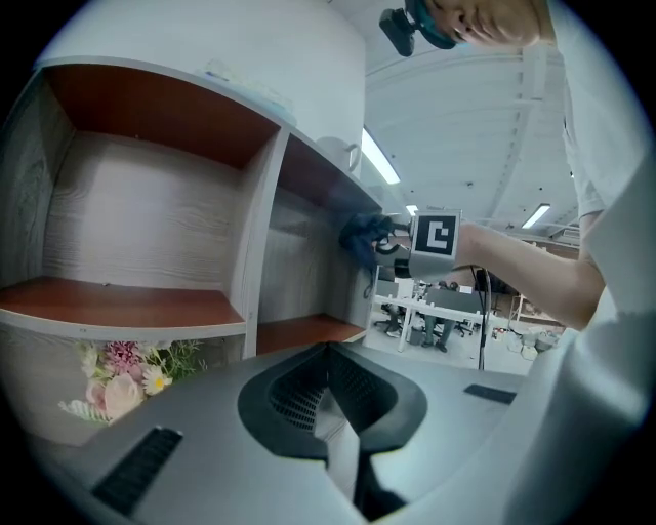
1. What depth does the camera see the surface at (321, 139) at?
250 mm
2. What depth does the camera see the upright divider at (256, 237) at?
133 mm
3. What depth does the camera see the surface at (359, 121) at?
464 mm
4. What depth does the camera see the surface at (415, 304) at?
2018 mm
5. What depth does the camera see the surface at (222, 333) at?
114 mm
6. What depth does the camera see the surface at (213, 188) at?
193 mm
